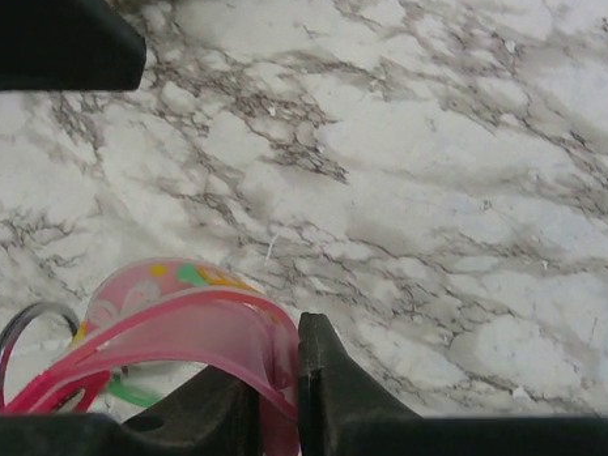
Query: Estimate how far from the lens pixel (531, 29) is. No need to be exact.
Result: 17 in
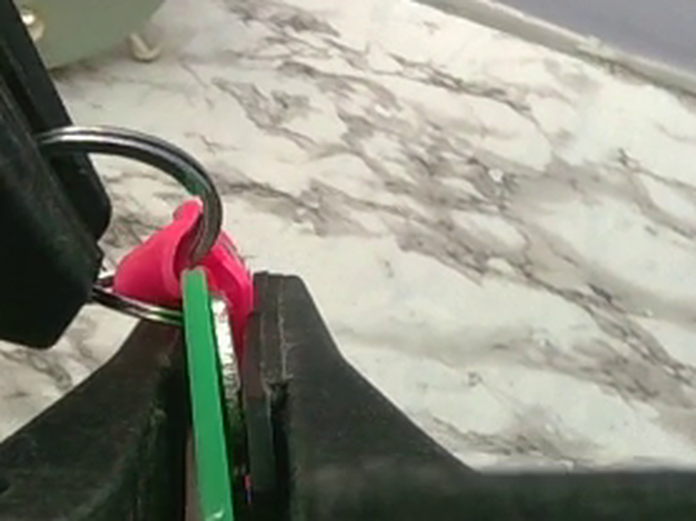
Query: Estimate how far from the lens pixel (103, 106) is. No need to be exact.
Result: 24 in
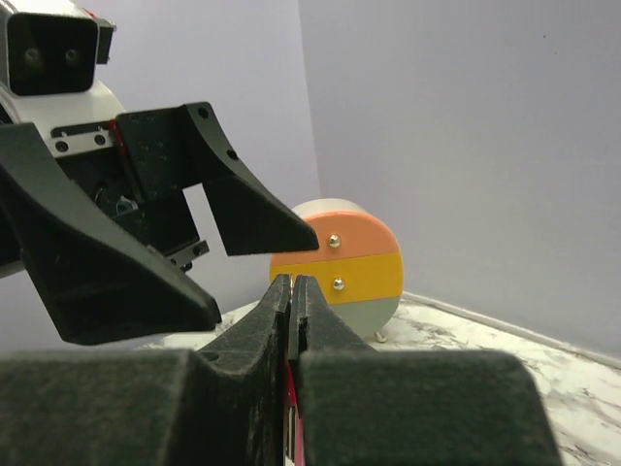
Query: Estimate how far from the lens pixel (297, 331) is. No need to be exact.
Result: 4 in
